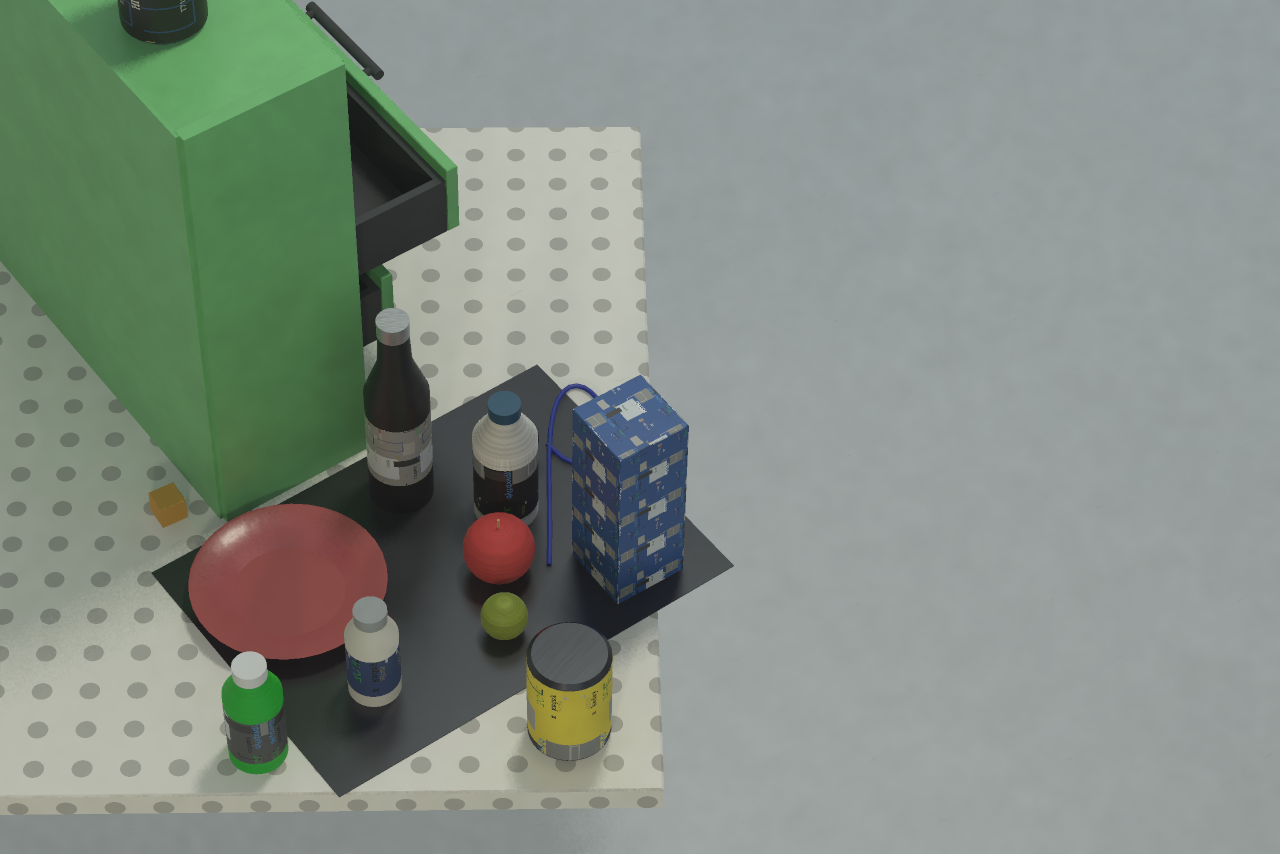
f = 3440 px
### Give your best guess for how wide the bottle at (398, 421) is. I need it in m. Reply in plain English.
0.06 m, roughly.

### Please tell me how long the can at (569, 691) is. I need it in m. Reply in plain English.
I'd guess 0.13 m.

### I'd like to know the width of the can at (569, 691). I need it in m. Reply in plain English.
I'd say 0.07 m.

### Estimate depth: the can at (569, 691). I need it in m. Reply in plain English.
Close to 2.92 m.

